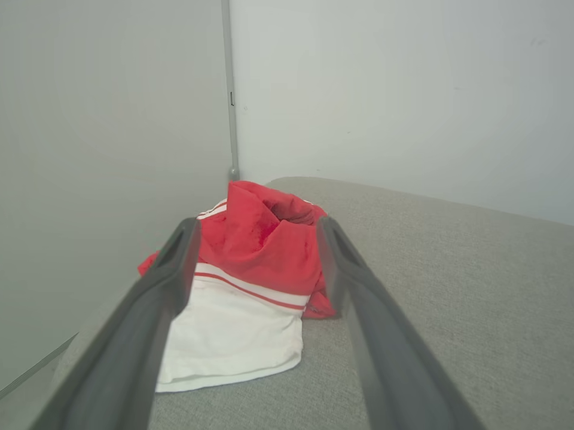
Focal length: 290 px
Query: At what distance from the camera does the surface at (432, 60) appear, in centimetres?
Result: Its depth is about 59.5 centimetres.
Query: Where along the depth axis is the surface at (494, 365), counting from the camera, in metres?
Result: Around 0.234 metres.
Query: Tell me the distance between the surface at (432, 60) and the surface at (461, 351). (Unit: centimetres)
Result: Around 57.4 centimetres, point to point.
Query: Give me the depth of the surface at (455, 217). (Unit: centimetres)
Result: Looks like 44.2 centimetres.
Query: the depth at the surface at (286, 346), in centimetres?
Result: Close to 24.9 centimetres.
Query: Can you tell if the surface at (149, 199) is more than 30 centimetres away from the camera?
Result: yes
